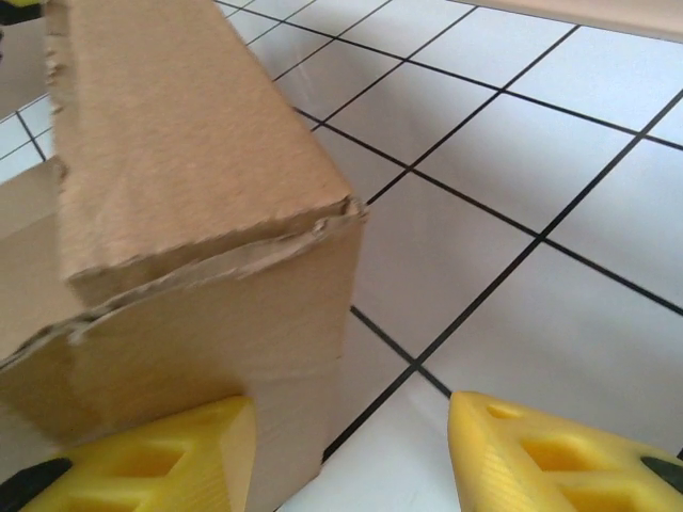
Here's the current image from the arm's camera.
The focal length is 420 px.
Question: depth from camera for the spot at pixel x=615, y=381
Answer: Approximately 7.1 in.

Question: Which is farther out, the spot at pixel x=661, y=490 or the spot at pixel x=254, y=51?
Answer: The spot at pixel x=254, y=51.

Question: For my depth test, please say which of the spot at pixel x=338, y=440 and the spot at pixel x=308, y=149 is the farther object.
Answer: The spot at pixel x=338, y=440.

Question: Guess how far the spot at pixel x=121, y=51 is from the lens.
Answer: Approximately 4.1 in.

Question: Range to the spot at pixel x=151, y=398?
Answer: Approximately 2.9 in.

